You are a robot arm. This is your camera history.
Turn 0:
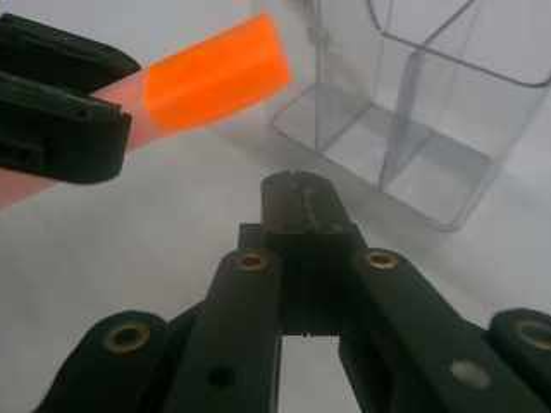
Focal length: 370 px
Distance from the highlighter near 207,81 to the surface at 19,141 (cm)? 4.9 centimeters
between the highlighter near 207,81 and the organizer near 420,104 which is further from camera the organizer
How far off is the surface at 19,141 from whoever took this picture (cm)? 8.8 centimeters
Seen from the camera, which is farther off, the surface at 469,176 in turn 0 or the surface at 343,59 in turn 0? the surface at 469,176 in turn 0
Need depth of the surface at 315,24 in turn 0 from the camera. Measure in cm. 15.1 centimeters
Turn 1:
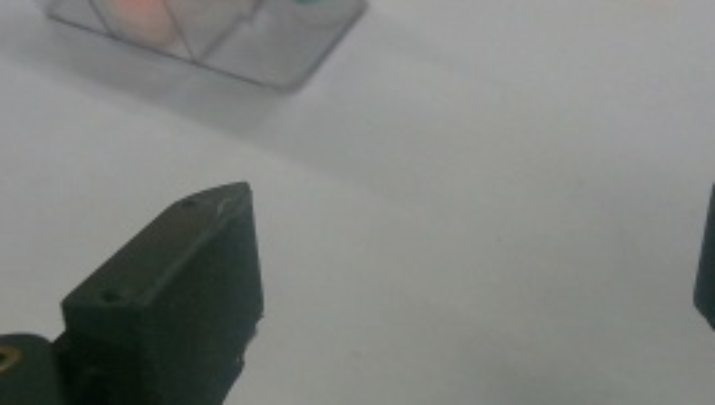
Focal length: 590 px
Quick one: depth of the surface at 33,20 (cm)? 26.1 centimeters
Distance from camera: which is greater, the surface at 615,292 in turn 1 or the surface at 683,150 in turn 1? the surface at 683,150 in turn 1
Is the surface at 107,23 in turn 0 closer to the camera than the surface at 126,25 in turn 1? nope
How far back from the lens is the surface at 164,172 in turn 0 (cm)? 21.9 centimeters
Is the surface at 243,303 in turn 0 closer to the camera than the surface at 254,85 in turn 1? yep
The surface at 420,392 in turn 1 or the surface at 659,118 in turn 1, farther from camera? the surface at 659,118 in turn 1
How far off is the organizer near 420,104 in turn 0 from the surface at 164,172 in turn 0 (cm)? 14.4 centimeters
